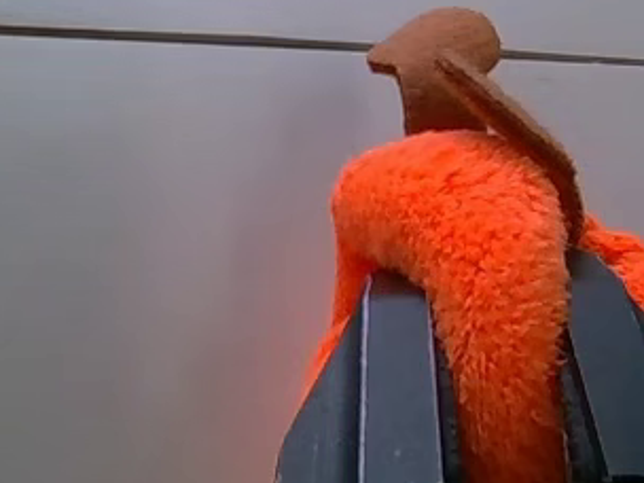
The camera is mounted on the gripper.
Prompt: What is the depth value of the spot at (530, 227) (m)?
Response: 0.08 m

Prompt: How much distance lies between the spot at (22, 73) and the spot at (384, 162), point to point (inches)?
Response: 3 in

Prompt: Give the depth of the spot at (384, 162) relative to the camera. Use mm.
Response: 92 mm

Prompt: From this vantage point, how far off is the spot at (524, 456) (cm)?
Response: 7 cm

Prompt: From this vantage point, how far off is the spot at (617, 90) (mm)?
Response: 169 mm

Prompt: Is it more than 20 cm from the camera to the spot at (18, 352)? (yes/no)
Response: No

